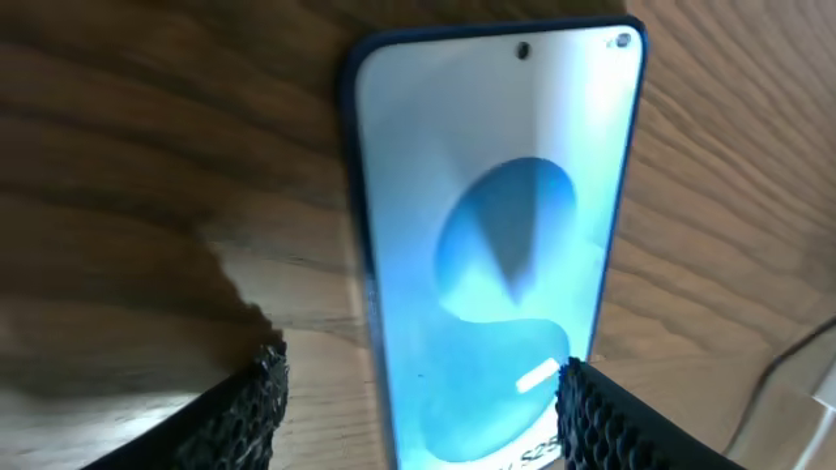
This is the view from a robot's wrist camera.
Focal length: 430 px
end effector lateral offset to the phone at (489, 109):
Right 1.5 centimetres
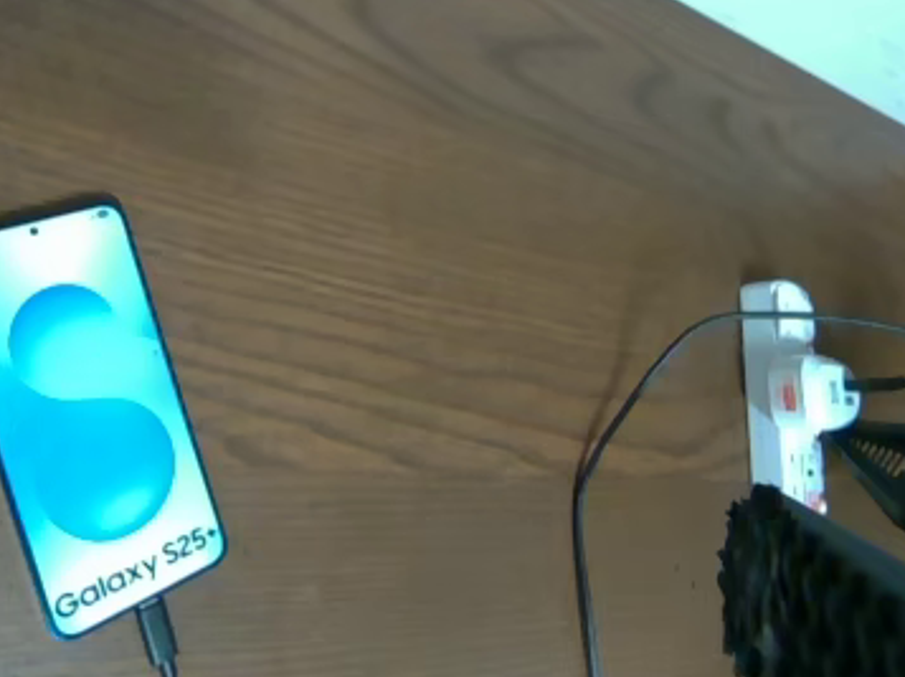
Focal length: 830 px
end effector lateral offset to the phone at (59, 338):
Left 11.3 centimetres
